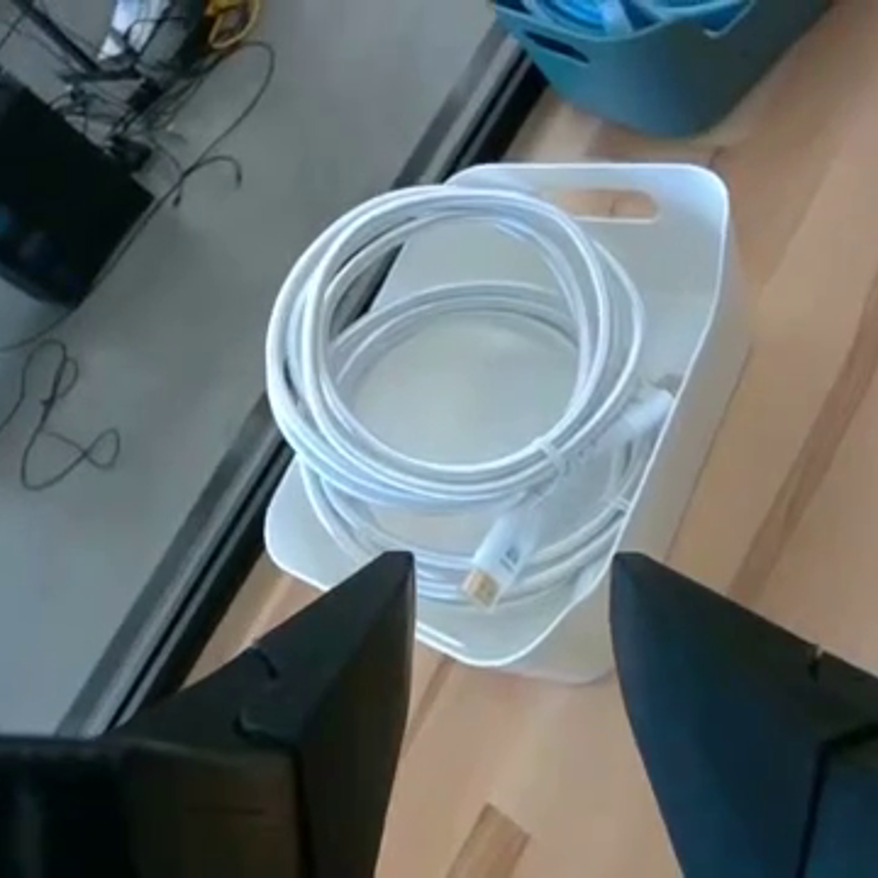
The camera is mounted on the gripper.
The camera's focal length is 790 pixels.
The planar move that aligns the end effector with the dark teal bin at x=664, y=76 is 9.9 cm to the right and 9.2 cm up.
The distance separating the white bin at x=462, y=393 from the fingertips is 23.1 cm.
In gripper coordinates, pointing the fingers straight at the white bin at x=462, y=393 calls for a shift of 0.5 cm to the right and 3.9 cm down.
